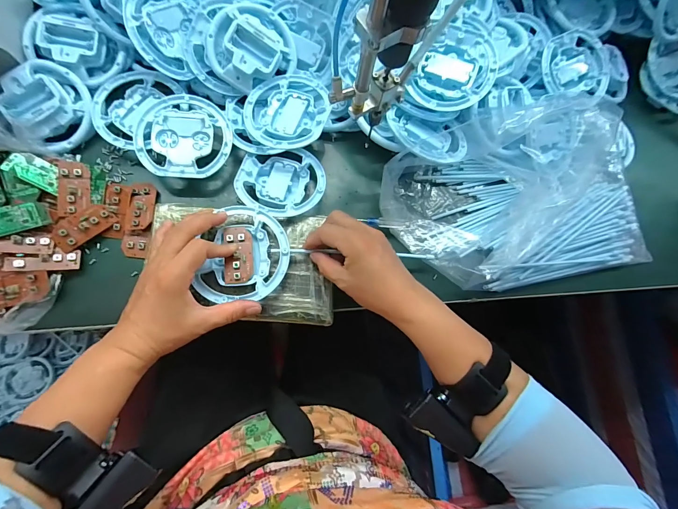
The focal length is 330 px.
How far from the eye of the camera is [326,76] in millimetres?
417

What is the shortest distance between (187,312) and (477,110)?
0.41m

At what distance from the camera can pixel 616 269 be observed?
1.458 ft

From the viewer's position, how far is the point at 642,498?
9.83 inches

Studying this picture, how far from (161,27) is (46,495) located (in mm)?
456

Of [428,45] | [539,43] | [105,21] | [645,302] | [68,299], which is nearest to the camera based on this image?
[428,45]

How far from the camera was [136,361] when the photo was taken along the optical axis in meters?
0.28

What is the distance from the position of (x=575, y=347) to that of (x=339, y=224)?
110.2cm

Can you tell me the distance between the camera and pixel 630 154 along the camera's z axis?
48.1cm

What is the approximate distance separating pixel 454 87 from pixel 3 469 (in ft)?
1.72

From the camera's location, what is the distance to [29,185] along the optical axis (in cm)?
34.7

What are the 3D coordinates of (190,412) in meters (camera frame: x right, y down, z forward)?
(-0.188, 0.199, 0.414)

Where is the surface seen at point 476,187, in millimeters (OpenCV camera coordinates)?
(185, -90, 443)

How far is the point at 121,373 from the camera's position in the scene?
0.895ft

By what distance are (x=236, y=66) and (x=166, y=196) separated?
17.5 centimetres

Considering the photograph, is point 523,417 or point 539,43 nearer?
point 523,417

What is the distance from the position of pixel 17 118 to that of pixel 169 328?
0.989 ft

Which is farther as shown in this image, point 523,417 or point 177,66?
point 177,66

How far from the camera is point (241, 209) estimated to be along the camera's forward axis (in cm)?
36.0

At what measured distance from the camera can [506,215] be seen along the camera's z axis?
0.42 m

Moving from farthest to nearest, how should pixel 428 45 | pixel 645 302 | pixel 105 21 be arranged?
pixel 645 302 > pixel 105 21 > pixel 428 45

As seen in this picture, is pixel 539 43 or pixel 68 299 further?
pixel 539 43

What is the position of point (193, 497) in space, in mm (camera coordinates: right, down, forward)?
(-142, 236, 320)
